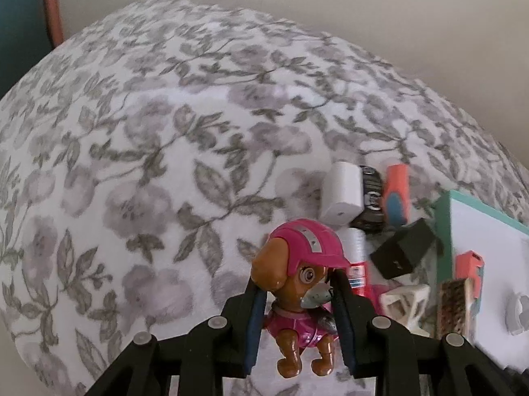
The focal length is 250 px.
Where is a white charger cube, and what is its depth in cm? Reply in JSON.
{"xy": [341, 203], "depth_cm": 19.7}
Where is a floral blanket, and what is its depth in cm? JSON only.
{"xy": [137, 167], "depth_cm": 20.9}
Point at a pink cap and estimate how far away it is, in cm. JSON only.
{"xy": [313, 244], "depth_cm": 10.4}
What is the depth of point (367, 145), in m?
0.286
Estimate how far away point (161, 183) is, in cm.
20.9
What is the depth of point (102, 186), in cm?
19.2
